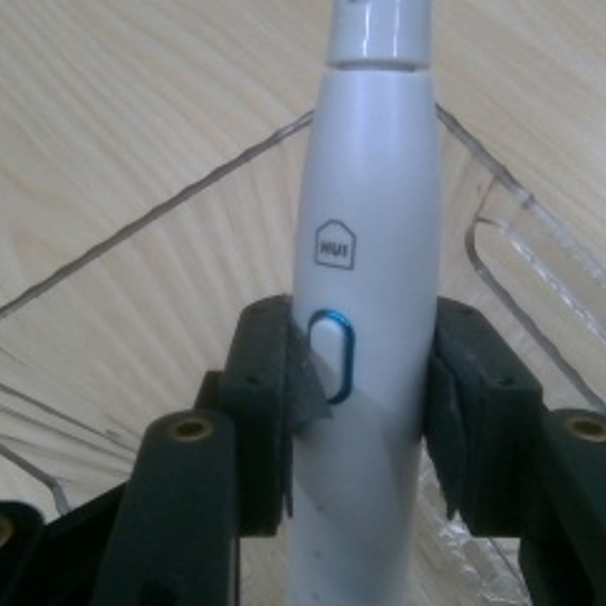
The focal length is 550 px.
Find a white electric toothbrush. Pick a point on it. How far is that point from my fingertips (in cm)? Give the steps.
Where the fingertips would meet: at (348, 334), depth ≈ 11.2 cm
White electric toothbrush: at (367, 261), depth ≈ 8.5 cm
Ahead = object depth - fingertip depth = 8.5 - 11.2 = -2.7 cm
Right of the fingertips ≈ 0.1 cm
Down from the fingertips ≈ -1.3 cm
Total distance = √(ahead² + right² + down²) = √((-2.7)² + 0.1² + (-1.3)²) = 3.0 cm
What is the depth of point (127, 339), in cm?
20.0
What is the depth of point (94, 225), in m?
0.22
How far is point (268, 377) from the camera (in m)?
0.07
